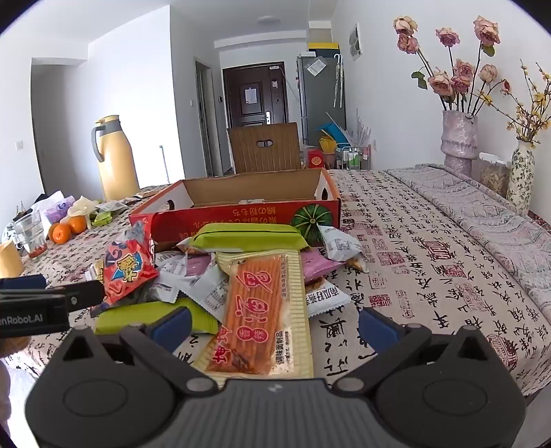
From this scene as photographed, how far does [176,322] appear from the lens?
0.351 feet

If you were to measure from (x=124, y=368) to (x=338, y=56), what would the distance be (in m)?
3.484

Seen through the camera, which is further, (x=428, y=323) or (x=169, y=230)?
(x=169, y=230)

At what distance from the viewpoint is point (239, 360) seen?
0.179 meters

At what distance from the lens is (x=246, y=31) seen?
3.219 m

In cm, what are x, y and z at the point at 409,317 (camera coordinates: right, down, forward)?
(13.1, 6.7, 22.3)

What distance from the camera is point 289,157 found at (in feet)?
4.472

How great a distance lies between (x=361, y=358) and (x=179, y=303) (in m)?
0.175

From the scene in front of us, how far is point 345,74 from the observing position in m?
2.461

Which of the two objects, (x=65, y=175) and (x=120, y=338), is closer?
(x=120, y=338)

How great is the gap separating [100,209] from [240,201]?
0.411 meters

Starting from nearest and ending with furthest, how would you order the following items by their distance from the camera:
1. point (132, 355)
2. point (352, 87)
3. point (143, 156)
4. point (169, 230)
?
1. point (132, 355)
2. point (169, 230)
3. point (352, 87)
4. point (143, 156)

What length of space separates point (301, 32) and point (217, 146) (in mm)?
2633

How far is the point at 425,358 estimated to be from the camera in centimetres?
7.1

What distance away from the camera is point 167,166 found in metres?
2.792

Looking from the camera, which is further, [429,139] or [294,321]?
[429,139]

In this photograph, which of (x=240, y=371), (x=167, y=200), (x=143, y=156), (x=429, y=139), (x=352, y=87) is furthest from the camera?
(x=143, y=156)

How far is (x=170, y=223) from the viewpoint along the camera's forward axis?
0.360 m

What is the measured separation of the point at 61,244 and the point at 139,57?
9.857 feet

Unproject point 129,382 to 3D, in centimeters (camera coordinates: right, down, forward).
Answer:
(-3.6, 3.3, 4.9)

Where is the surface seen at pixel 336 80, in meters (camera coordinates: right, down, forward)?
(0.746, -2.079, 2.603)

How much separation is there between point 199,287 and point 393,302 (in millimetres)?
199

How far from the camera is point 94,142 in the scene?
2.056 feet
